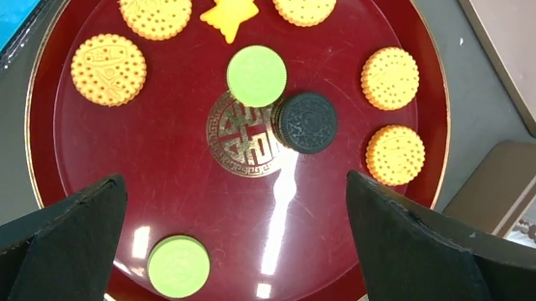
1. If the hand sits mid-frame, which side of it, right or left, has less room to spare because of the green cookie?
left
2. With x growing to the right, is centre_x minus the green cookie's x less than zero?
no
